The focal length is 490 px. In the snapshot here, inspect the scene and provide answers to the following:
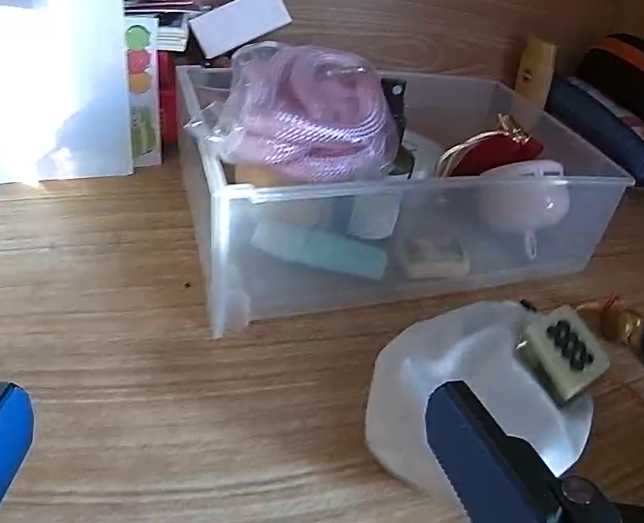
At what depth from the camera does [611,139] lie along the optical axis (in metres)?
0.405

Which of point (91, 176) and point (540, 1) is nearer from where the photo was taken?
point (91, 176)

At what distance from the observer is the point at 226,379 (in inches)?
8.13

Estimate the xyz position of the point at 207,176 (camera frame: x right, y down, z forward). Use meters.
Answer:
(-0.045, -0.034, 0.189)

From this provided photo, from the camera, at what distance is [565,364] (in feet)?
0.556

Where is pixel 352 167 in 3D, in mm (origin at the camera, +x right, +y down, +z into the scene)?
(13, -38, 199)

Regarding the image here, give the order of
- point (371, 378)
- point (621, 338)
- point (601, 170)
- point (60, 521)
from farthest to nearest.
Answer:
point (601, 170) → point (621, 338) → point (371, 378) → point (60, 521)

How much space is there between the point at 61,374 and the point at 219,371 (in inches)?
2.78

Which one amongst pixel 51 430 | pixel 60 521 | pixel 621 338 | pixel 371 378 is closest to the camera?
pixel 60 521

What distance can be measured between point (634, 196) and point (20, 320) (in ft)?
1.714

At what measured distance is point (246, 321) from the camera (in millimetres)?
230

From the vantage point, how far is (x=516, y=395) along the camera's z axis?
0.166 meters

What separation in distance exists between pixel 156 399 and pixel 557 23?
56.1 centimetres

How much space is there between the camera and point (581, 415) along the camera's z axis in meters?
0.165

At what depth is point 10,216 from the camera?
10.65 inches

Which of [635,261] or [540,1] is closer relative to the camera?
[635,261]

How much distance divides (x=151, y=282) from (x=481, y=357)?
16.5 centimetres

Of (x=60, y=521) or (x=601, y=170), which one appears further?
(x=601, y=170)

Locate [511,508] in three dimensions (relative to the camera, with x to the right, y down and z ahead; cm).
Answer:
(3.5, 4.3, 7.5)

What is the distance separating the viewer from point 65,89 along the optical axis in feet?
0.903

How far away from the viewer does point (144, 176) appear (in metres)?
0.328

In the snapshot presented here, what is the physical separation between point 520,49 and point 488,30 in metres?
0.051

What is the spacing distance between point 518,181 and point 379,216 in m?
0.076
